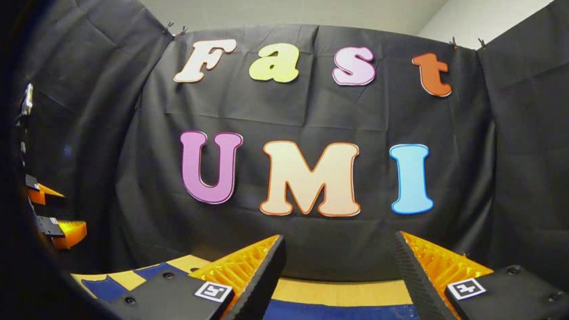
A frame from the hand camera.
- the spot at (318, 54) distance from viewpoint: 81.7 centimetres
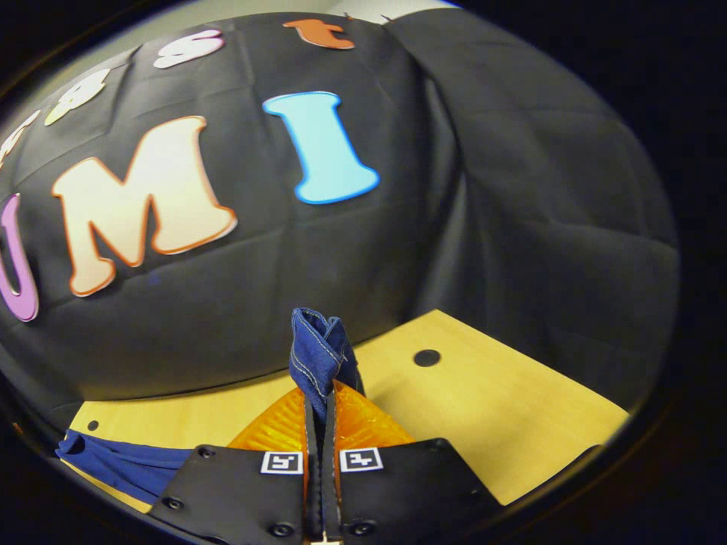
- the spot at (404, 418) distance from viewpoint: 28.8 centimetres
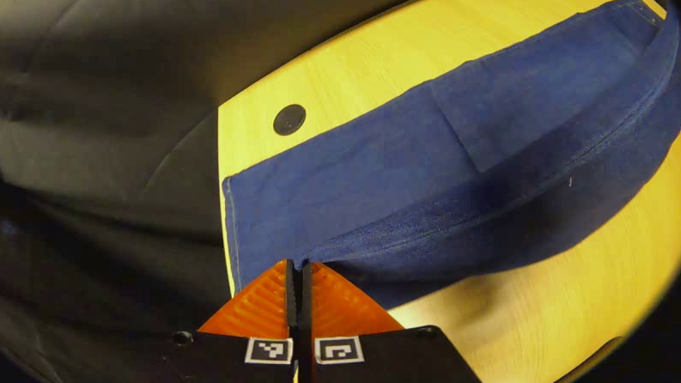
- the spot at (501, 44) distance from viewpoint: 26.0 centimetres
